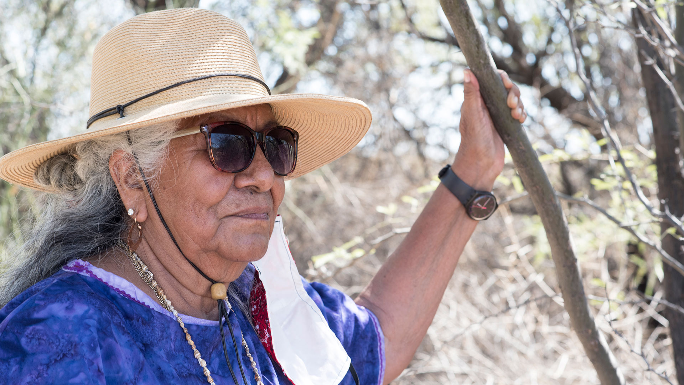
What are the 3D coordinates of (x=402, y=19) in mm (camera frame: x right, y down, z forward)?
(583, -1660, 5102)

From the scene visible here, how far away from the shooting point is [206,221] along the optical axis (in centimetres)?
140

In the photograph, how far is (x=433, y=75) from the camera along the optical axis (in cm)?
505

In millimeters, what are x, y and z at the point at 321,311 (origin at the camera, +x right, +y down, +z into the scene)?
(-69, 401, 1787)

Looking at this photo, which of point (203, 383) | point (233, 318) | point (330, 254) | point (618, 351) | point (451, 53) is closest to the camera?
point (203, 383)

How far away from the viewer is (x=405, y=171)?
469cm

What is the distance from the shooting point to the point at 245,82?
4.91 ft

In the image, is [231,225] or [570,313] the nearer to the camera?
[231,225]

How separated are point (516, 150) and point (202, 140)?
92 centimetres

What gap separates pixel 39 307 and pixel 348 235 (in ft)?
11.8

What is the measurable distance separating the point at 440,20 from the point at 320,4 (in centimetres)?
120

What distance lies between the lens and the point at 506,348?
3586mm

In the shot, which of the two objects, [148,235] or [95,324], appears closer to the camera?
[95,324]

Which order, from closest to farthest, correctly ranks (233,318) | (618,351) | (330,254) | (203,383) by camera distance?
(203,383) < (233,318) < (330,254) < (618,351)

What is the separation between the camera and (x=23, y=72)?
3781 millimetres

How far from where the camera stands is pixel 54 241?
58.3 inches

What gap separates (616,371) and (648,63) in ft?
3.45

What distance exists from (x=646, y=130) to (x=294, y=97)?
3926 mm

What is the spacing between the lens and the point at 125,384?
1161 millimetres

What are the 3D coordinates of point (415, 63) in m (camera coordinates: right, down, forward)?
(0.69, -1.21, 5.01)

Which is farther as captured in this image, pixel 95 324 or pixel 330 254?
pixel 330 254

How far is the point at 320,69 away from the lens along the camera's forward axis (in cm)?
483

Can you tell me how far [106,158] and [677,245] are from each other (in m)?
2.13
